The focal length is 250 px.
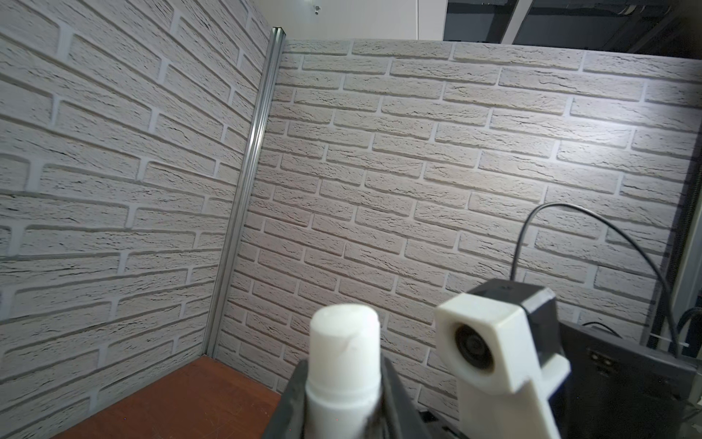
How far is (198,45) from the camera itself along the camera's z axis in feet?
1.793

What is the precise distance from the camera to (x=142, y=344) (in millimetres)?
568

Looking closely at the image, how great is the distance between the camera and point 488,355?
10.2 centimetres

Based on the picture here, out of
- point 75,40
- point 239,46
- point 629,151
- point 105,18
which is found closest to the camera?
point 75,40

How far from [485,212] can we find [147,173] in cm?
74.5

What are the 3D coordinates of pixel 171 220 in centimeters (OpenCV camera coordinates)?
(-42.5, 0.4, 57.6)

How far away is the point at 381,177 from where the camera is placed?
0.654 m

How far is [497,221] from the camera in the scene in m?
0.583

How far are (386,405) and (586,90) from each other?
0.757 metres

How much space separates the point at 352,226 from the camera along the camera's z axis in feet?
2.200

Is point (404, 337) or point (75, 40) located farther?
point (404, 337)

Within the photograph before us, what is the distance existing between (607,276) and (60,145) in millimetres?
1028

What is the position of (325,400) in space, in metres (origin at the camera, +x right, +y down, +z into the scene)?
(-0.007, 0.050, 0.071)

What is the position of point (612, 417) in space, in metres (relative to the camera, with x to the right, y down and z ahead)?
(0.138, 0.097, 0.130)

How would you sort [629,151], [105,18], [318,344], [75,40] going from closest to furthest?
1. [318,344]
2. [75,40]
3. [105,18]
4. [629,151]

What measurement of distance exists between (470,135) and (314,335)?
2.111ft

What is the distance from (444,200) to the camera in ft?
2.009

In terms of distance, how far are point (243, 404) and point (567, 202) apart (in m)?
0.864

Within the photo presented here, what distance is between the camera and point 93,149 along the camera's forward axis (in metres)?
0.416

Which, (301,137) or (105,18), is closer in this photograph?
(105,18)

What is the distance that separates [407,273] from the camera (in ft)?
2.061

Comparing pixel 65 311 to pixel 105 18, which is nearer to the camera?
pixel 105 18

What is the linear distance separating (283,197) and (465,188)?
1.621ft
